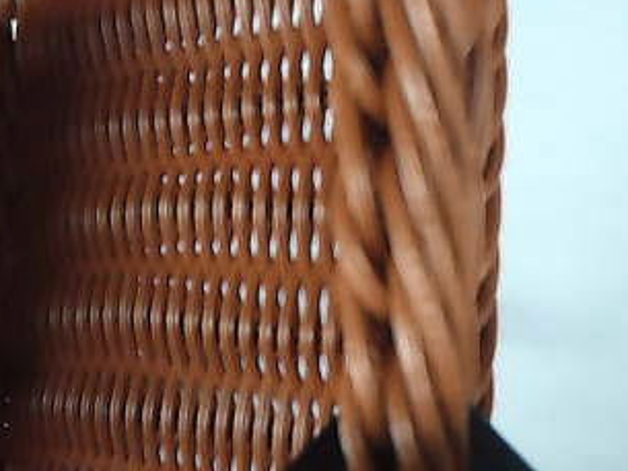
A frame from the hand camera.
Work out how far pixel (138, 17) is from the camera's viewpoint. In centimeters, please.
23.1 centimeters from the camera.
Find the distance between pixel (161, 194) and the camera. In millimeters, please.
Its depth is about 224 millimeters.
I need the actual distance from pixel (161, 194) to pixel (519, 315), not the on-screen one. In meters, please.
Estimated: 0.125 meters.
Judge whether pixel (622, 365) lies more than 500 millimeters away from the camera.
no
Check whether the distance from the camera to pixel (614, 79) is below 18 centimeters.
no
